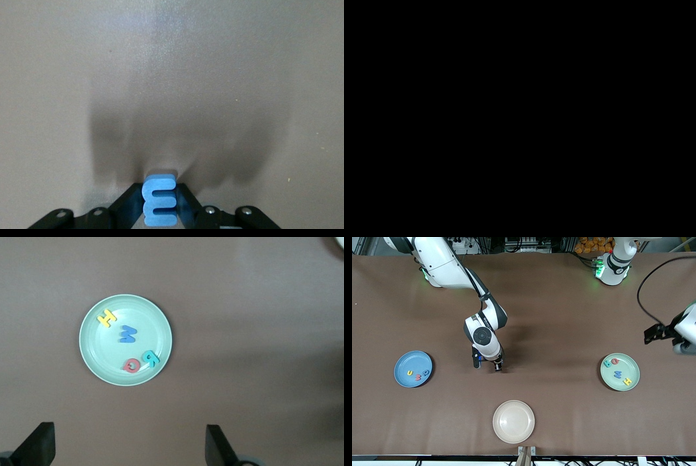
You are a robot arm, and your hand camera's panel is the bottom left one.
Q: The mint green plate at <97, 356>: how far in front of the fingers, along the direction the hand points, in millimeters? Roughly is fine. Say it as you would aloud.
A: four hundred two millimetres
Q: Sideways move to line up with the mint green plate at <97, 356>, please. In millimeters, please. Roughly is fine. Say it as you would aloud.
A: left by ninety-nine millimetres
